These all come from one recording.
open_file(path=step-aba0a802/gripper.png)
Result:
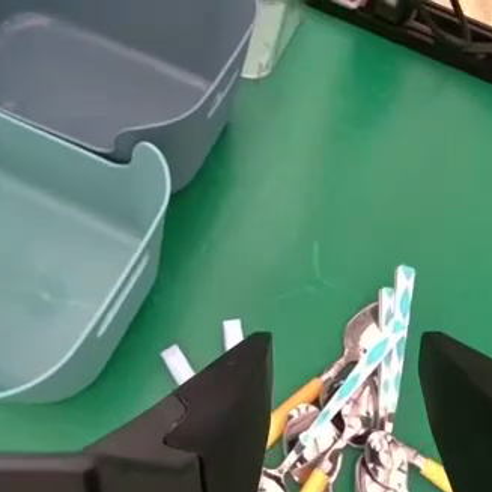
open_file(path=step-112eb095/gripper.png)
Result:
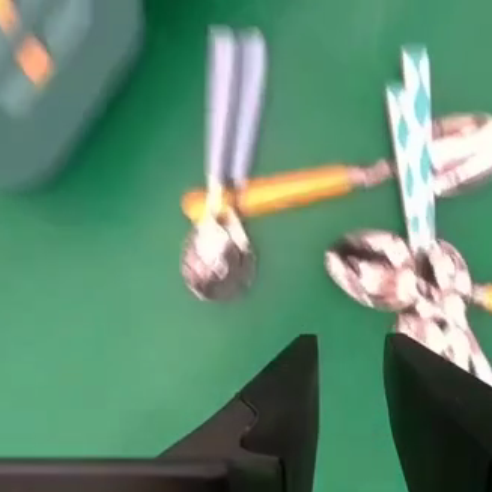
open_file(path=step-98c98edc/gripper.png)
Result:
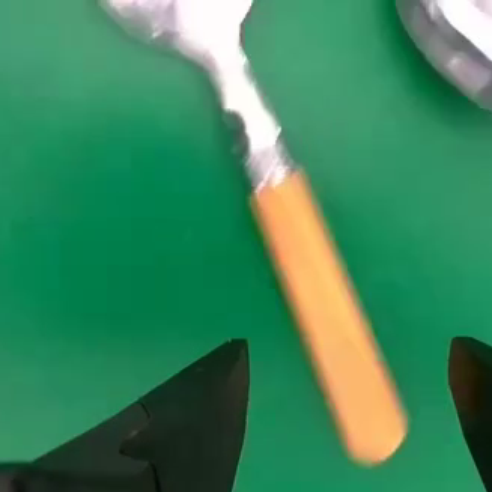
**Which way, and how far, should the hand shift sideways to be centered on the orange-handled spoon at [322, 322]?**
left 0.5 centimeters

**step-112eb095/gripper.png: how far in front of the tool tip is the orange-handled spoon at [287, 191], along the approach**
about 18.7 centimeters

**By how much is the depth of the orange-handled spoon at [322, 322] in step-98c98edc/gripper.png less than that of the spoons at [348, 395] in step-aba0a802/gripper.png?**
22.3 centimeters

